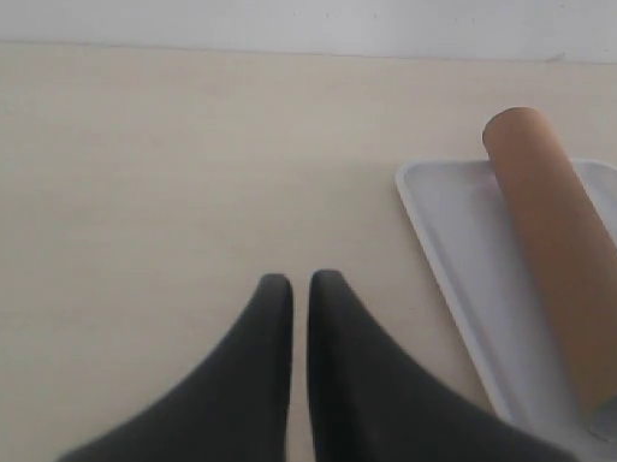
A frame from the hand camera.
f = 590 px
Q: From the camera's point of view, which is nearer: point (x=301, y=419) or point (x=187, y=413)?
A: Point (x=187, y=413).
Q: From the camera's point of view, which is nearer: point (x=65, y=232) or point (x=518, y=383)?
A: Point (x=518, y=383).
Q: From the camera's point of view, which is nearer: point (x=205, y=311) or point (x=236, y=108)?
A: Point (x=205, y=311).
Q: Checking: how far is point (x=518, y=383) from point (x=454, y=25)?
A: 17.9 inches.
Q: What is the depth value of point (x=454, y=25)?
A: 25.8 inches.
